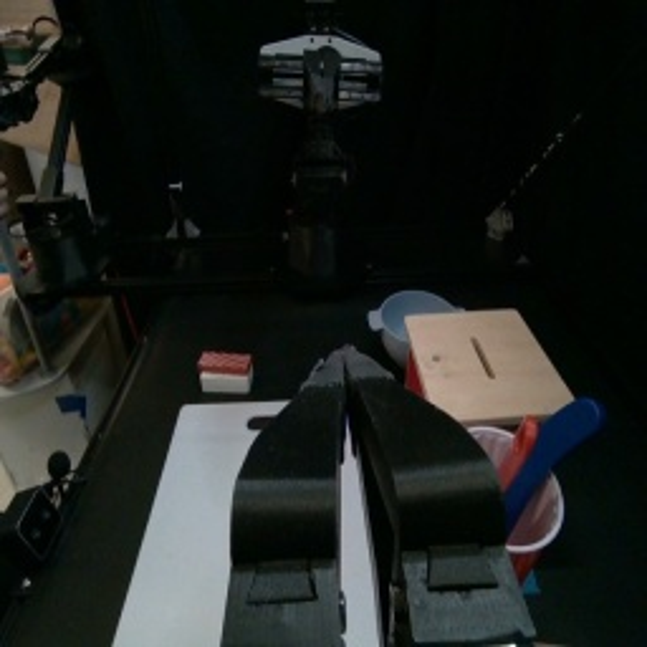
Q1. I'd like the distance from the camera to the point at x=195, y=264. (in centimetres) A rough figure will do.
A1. 84

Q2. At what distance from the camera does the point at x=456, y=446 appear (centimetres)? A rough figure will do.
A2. 8

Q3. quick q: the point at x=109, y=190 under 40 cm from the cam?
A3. No.

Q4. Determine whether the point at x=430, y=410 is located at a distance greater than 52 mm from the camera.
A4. Yes.

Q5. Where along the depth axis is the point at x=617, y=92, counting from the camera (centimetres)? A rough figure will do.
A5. 57

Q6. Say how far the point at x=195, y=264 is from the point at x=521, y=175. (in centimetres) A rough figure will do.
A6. 71

